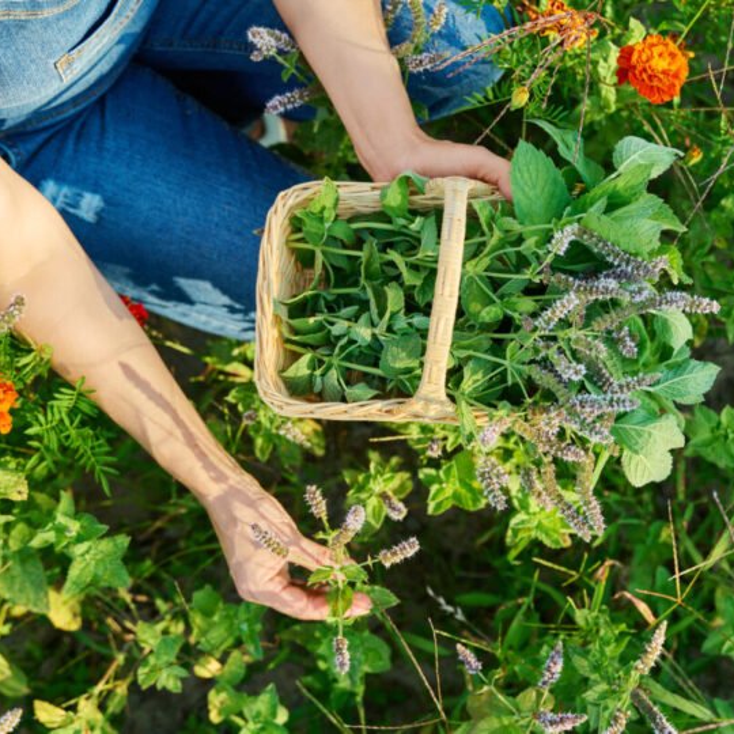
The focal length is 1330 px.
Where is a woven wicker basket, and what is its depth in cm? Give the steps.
Location: (295, 280)
Edges: (292, 416), (439, 180)
Apparent span = √((439 - 292)² + (416 - 180)²) = 278 px
Real span ≈ 24.7 cm
Distance = focal length × real span / apparent span = 1330 × 24.7 / 278 = 118.2 cm
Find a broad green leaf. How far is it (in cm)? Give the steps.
Location: (537, 186)
Edges: (522, 142), (548, 223)
Apparent span = √((548 - 522)² + (223 - 142)²) = 85 px
Real span ≈ 7.3 cm
Distance = focal length × real span / apparent span = 1330 × 7.3 / 85 = 114.2 cm
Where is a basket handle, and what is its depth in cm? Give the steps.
Location: (445, 286)
Edges: (431, 400), (458, 177)
Apparent span = √((458 - 431)² + (400 - 177)²) = 225 px
Real span ≈ 18.6 cm
Distance = focal length × real span / apparent span = 1330 × 18.6 / 225 = 109.9 cm
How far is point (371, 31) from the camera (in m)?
1.251
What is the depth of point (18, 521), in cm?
137.8
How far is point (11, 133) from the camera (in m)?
1.333
